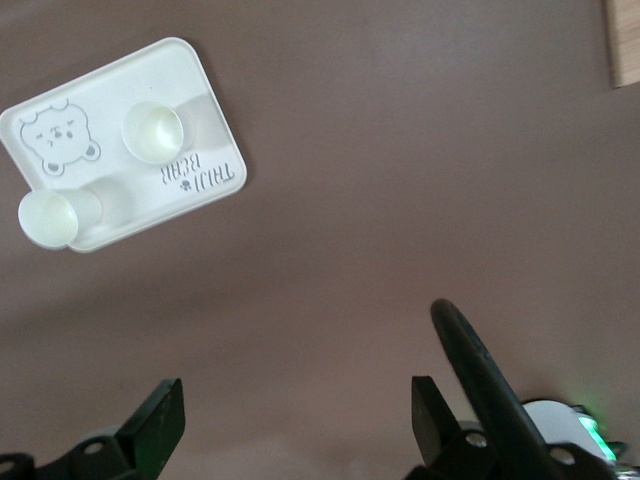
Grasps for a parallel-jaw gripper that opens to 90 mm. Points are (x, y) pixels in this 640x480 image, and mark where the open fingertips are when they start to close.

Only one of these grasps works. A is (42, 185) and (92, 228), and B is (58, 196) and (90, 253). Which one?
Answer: A

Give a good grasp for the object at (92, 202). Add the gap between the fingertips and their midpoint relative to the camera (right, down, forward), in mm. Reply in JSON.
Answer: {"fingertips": [[44, 184], [76, 243]], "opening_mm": 90, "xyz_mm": [-371, -38, 543]}

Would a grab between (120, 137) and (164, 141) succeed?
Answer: Yes

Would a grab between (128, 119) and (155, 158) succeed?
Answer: No

